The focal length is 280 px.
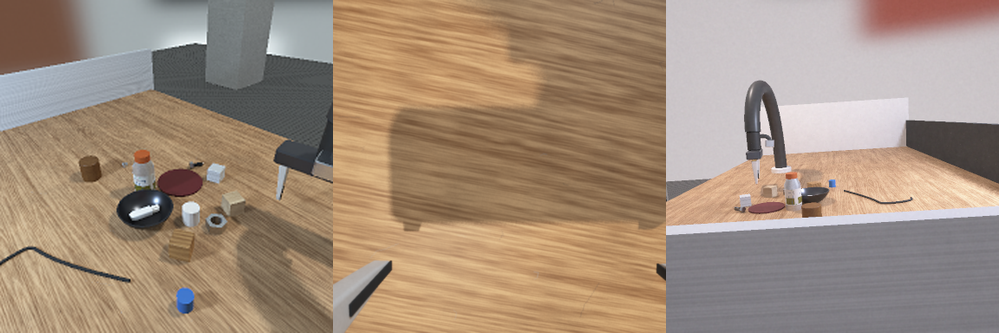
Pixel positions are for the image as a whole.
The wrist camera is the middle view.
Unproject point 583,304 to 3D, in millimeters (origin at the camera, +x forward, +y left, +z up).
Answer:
(148, -44, -72)

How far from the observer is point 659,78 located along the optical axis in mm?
138

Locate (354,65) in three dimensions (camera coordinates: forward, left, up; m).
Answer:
(0.135, 0.069, 0.048)

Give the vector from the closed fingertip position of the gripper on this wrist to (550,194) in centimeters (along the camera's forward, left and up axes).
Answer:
(2.6, -1.6, 2.7)

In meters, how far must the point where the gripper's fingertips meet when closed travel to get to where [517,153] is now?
0.053

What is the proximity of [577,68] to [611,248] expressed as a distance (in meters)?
0.092

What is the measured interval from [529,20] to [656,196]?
0.352 ft

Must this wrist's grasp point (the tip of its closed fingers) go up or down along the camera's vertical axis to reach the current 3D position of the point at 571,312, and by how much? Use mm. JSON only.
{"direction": "down", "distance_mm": 36}

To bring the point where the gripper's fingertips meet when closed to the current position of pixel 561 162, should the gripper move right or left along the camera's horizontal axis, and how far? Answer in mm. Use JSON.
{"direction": "right", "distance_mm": 21}

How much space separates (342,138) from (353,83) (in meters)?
0.027

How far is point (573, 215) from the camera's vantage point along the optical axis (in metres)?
0.144

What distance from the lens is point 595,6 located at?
13.4 centimetres

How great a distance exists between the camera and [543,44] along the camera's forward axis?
0.135 meters

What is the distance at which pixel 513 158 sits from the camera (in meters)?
0.140

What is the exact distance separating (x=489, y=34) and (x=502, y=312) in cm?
14.0

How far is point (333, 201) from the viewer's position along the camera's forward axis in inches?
5.54

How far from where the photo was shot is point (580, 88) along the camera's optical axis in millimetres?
138

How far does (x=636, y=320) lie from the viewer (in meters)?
0.150

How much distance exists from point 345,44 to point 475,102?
67mm

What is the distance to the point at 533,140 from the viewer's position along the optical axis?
0.458ft

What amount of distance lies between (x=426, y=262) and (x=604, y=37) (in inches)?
5.57

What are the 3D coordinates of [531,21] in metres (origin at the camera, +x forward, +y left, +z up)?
(0.134, -0.015, 0.069)
